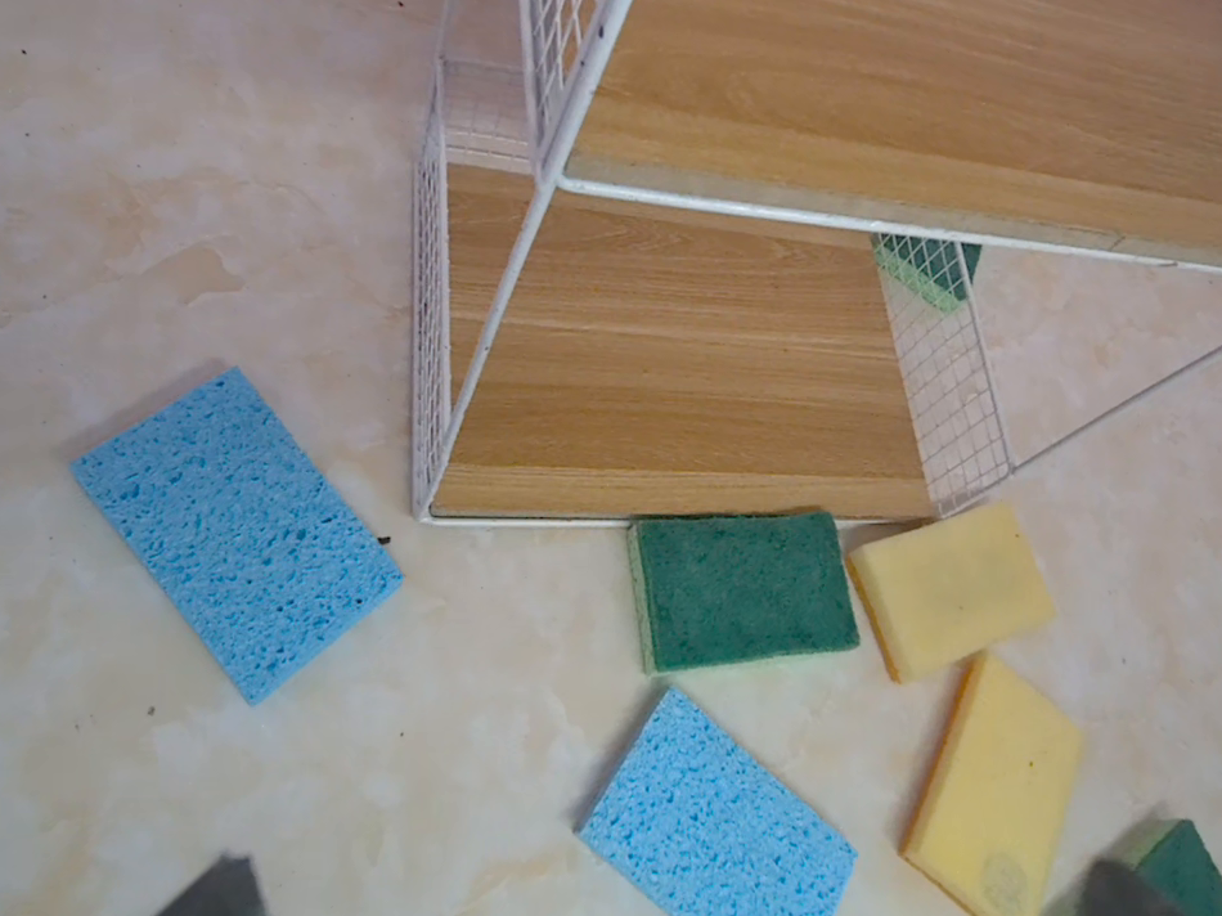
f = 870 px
Input: What's the biggest dimension of the blue sponge seen at (243, 531)?
Output: 4.7 inches
Input: Compare the blue sponge seen at (243, 531) with the pale yellow sponge seen at (946, 580): which one is closer to the camera?
Output: The blue sponge
Input: If I drew a straight line from the pale yellow sponge seen at (946, 580) to the blue sponge seen at (243, 531), how long would it be?
Output: 14.1 inches
